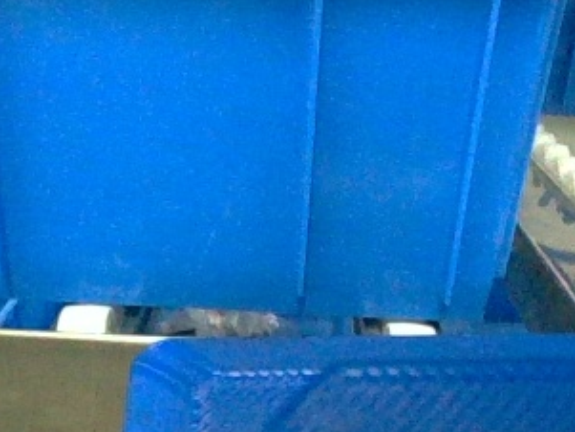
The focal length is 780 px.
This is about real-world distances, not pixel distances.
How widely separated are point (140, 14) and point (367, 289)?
0.148 meters

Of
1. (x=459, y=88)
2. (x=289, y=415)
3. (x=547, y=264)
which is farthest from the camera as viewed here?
(x=547, y=264)

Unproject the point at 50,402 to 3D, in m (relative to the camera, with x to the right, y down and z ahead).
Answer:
(-0.090, 0.071, 0.289)

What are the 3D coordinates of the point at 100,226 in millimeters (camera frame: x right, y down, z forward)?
(-80, 5, 331)

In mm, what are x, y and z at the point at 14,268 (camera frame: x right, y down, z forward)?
(-120, 23, 340)

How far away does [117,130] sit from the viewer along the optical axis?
1.028ft

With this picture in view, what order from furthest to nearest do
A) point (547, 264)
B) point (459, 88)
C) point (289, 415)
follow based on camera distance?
point (547, 264), point (459, 88), point (289, 415)

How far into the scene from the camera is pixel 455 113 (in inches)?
12.14

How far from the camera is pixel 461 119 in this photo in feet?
1.014

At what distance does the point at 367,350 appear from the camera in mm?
76

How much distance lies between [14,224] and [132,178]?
0.188 ft

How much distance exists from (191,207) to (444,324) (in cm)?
12.6

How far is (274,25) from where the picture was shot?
294mm

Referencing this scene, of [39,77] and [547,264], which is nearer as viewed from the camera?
[39,77]

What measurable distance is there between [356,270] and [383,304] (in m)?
0.022

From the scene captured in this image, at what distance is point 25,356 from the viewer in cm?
28.2

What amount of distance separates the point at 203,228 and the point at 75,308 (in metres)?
0.071

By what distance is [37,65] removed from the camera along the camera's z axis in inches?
11.97

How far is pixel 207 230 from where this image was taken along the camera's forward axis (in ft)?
1.083

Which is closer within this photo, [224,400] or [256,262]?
[224,400]

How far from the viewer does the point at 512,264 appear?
15.99 inches

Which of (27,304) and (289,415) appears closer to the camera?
(289,415)
